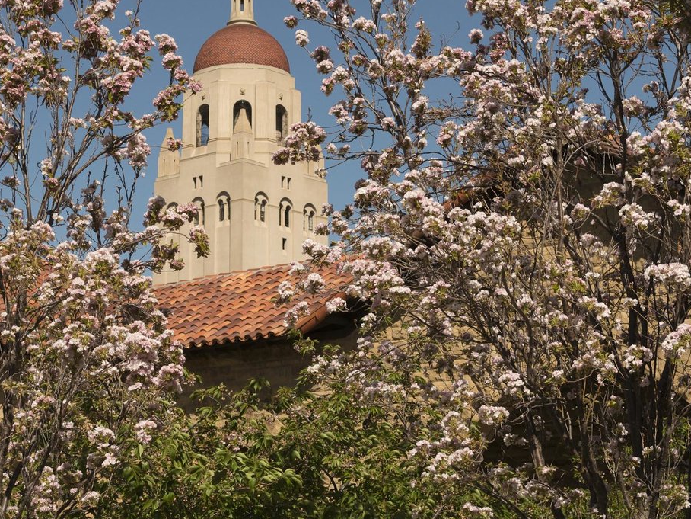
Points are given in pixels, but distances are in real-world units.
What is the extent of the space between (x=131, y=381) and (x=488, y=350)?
9.34ft

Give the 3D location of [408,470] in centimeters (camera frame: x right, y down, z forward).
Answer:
(52, 176, 1181)

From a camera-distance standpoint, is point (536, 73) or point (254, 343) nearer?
point (536, 73)

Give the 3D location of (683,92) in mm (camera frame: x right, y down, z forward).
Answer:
(1971, -978, 8378)

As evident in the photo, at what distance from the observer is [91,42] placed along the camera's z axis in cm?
998

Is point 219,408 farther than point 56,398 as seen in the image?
Yes

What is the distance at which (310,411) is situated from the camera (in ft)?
41.5

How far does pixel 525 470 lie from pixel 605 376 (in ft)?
3.93

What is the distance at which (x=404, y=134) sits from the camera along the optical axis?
30.3ft

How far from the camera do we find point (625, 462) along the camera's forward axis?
8.31 metres

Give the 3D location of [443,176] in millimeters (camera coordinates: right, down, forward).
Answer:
(630, -539, 9151)

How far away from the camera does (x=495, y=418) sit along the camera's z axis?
27.4ft

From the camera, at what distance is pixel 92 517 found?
11662mm

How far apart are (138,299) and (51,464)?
52.9 inches

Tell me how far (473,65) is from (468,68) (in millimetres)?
41

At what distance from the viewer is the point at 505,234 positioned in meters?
8.37

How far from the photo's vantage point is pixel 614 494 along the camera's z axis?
940cm

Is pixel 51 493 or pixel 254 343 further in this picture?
pixel 254 343

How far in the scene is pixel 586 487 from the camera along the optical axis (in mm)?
9425

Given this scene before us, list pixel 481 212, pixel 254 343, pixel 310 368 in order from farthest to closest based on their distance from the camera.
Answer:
pixel 254 343
pixel 310 368
pixel 481 212

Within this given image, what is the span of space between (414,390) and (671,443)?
1.78 metres

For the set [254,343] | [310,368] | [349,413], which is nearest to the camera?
[310,368]

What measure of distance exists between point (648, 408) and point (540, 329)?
759mm
